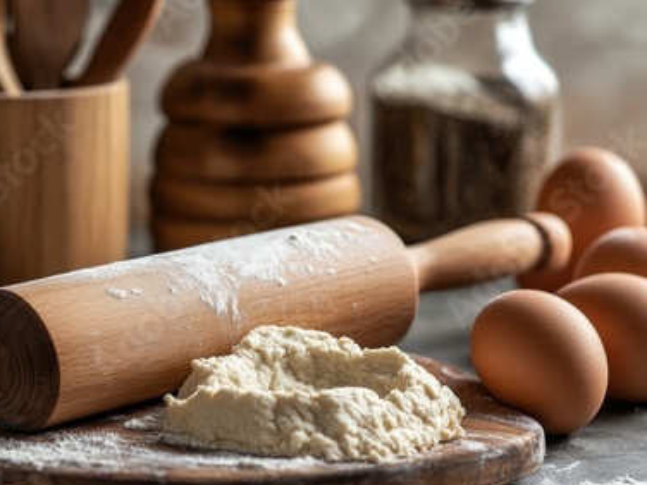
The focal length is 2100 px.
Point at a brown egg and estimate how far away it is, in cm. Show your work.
Location: (541, 358)
Opposite edges: (489, 303), (594, 415)
Size in pixels = sqrt((594 - 489)**2 + (415 - 303)**2) = 154 px
Actual size ~ 5.5 cm
Distance = focal length * actual size / size in pixels = 2100 * 5.5 / 154 = 75.0 cm
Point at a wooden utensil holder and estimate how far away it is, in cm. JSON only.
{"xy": [26, 176], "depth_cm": 89.4}
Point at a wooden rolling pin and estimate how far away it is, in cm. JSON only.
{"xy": [215, 306], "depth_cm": 76.4}
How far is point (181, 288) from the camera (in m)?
0.76
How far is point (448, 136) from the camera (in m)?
1.00
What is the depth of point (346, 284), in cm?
80.8
